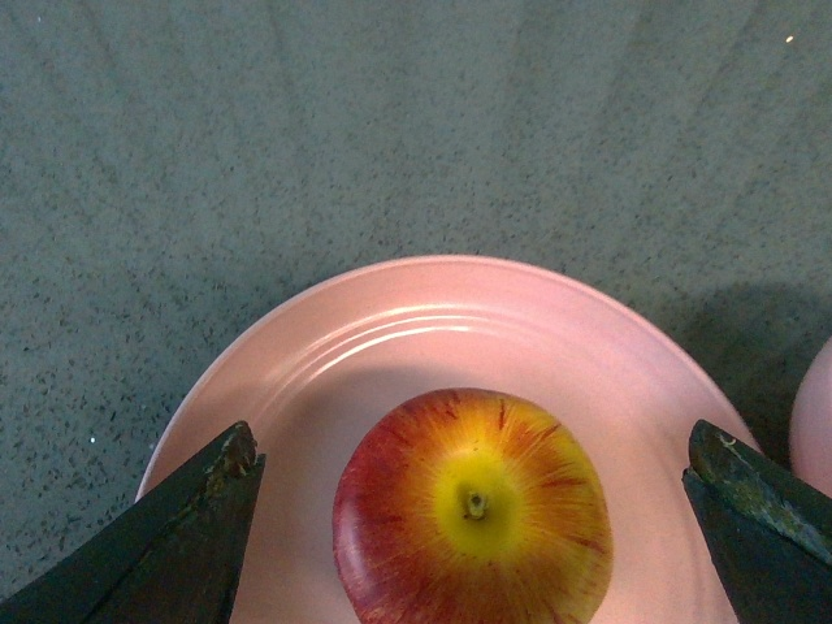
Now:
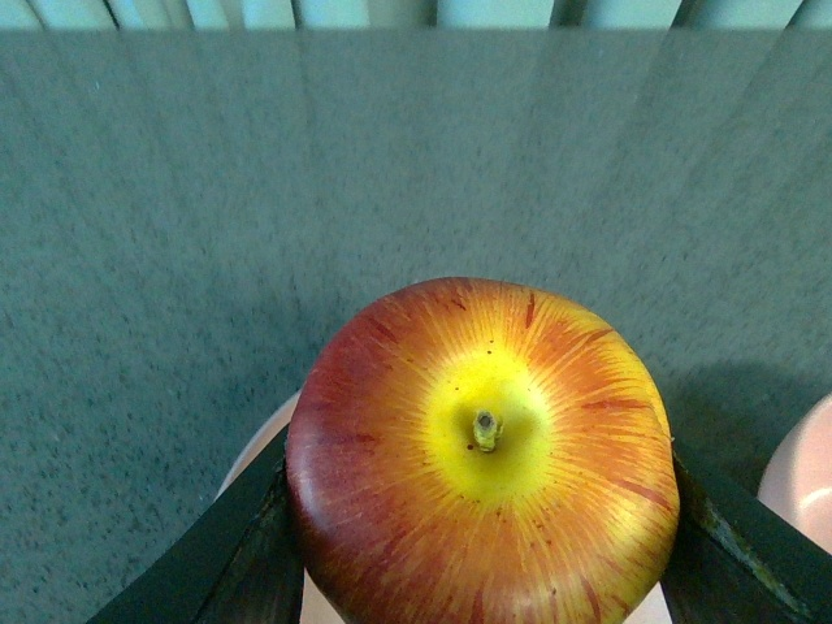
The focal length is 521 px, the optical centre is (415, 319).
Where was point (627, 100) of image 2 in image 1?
[623, 19]
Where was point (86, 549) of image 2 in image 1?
[18, 509]
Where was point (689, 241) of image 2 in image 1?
[697, 159]
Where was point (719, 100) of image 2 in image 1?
[724, 16]
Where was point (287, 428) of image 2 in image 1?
on the gripper
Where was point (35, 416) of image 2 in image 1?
out of view
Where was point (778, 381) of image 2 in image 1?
[803, 302]
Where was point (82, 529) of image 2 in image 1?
[14, 488]
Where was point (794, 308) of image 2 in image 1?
[817, 225]
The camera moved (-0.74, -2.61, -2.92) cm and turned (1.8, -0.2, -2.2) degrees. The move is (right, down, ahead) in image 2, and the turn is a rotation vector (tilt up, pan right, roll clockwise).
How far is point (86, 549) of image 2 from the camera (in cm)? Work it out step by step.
In image 1: (18, 509)
Lens distortion: small
Without the rotation = (18, 509) rotated by (-1.8, 0.2, 2.2) degrees = (9, 512)
Disparity in x = 9 - 86 = -77 px
Pixels from centre = 9 - 415 = -406 px
Depth = (focal length * move right - pixels from centre * move ahead) / disparity = (521 * (-0.74) - (-406) * (-2.92)) / (-77) = (-385.54 - 1185.52) / (-77) = -1571.06 / (-77) = 20.4 cm
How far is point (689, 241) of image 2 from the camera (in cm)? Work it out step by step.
In image 1: (697, 159)
Lens distortion: small
Without the rotation = (697, 159) rotated by (-1.8, 0.2, 2.2) degrees = (702, 187)
Disparity in y = 187 - 241 = -54 px
Pixels from centre = 187 - 319 = -132 px
Depth = (focal length * move down - pixels from centre * move ahead) / disparity = (521 * (-2.61) - (-132) * (-2.92)) / (-54) = (-1359.81 - 385.44) / (-54) = -1745.25 / (-54) = 32.3 cm
